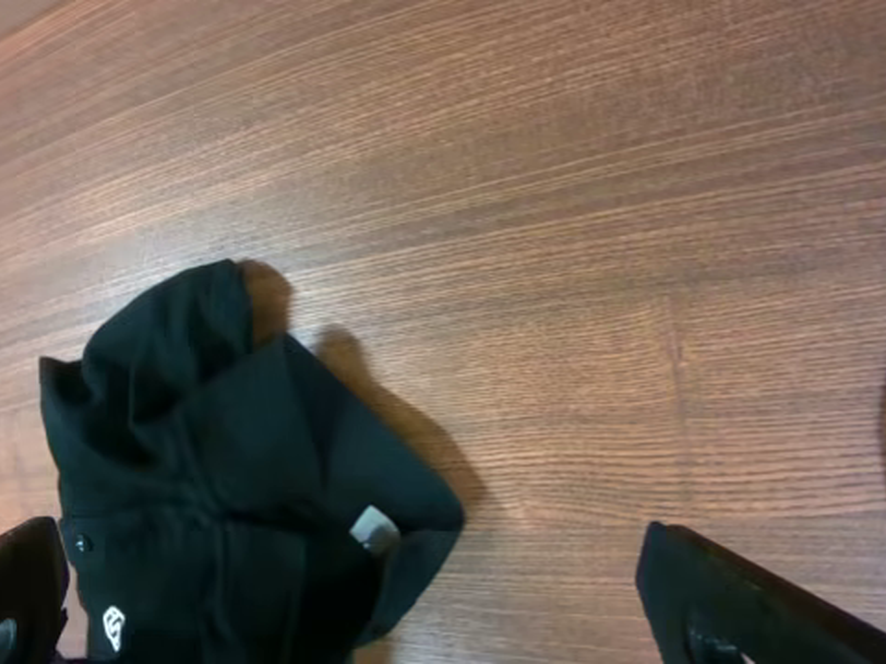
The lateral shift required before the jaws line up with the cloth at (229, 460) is 7 cm to the left.
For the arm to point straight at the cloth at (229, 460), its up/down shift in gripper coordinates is 13 cm down.
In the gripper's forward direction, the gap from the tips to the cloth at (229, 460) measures 19 cm.
